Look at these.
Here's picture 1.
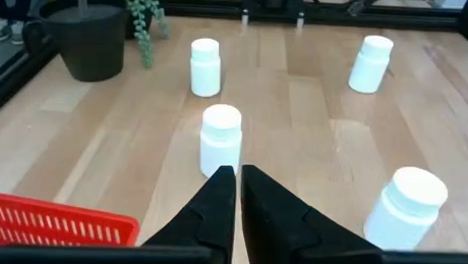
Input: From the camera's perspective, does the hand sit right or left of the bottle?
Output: left
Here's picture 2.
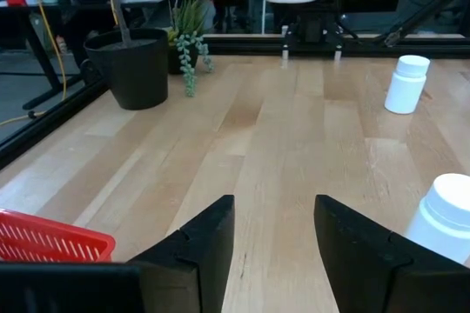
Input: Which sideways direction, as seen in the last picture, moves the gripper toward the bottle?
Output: right
